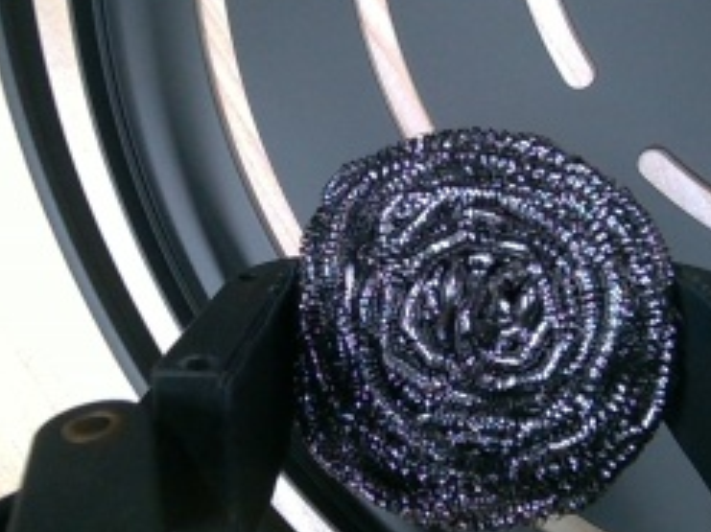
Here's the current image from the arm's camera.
### Where in the image can you see a scourer?
<485, 343>

### distance from the point at <559, 467> to the point at <84, 248> in inches? Leave out the unit.
3.4

### distance from camera to the point at <554, 202> in inches? Leave out the unit.
3.0

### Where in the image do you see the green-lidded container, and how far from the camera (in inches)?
Can't see any green-lidded container

